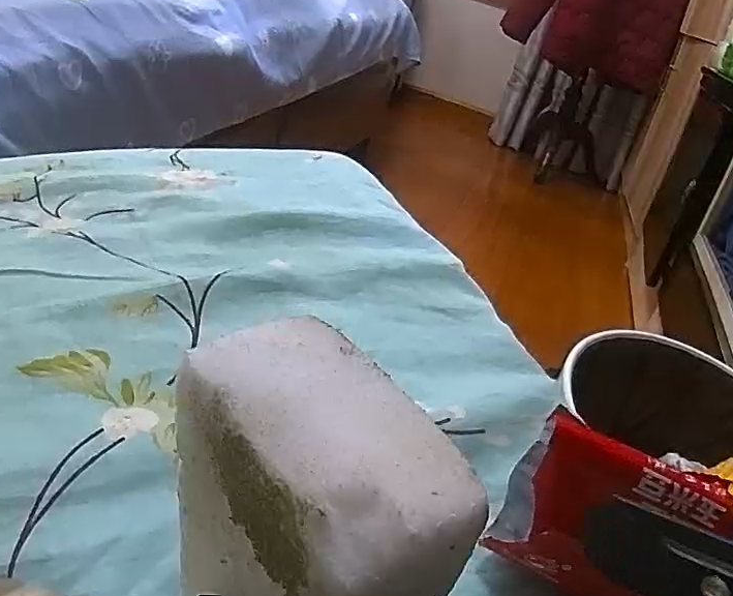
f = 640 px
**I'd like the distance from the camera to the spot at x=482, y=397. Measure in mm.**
Maybe 247 millimetres.

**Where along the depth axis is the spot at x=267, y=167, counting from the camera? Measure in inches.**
Close to 15.7 inches.

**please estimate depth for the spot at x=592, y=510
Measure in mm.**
Depth: 141 millimetres.

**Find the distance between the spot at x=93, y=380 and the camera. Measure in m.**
Roughly 0.210 metres.

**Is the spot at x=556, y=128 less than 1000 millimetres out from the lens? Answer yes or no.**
no

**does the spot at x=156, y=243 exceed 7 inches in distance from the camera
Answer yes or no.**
yes

